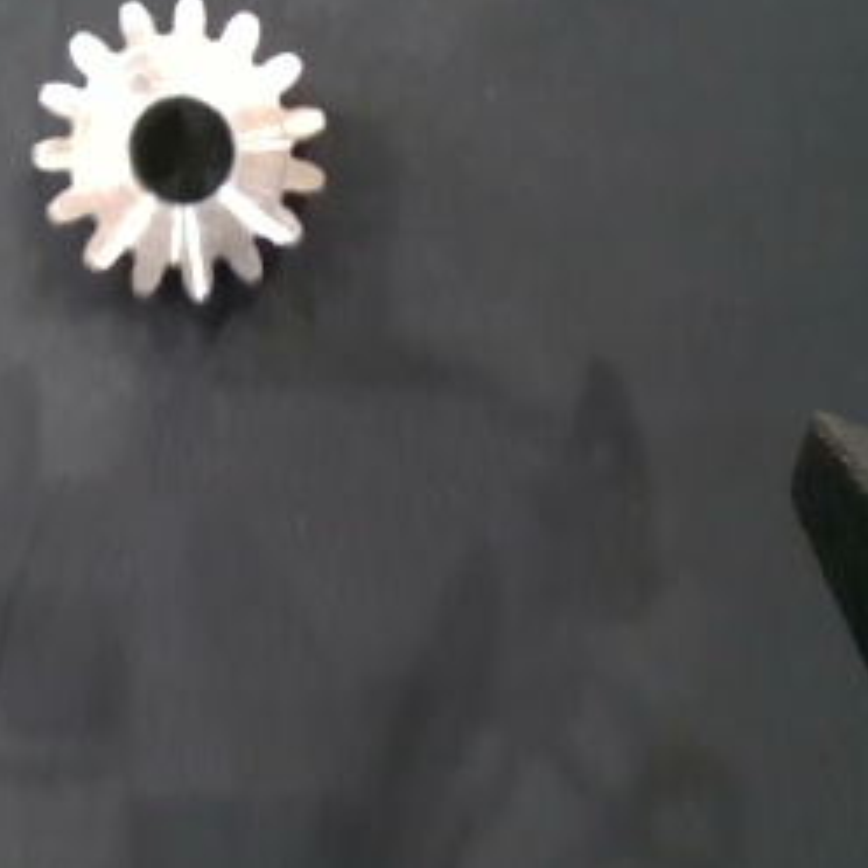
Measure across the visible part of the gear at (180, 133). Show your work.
True span ≈ 3.9 cm
Edge pixels: (180, 1), (180, 278)
Span in the image = 278 - 1 = 277 px
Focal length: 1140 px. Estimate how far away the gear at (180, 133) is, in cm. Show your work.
Depth = focal length × true span / span in the image = 1140 × 3.9 / 277 = 16.1 cm
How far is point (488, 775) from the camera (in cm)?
22.2
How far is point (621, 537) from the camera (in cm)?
20.9
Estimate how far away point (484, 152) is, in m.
0.189
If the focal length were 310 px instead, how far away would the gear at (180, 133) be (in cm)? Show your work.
Depth = focal length × true span / span in the image = 310 × 3.9 / 277 = 4.4 cm
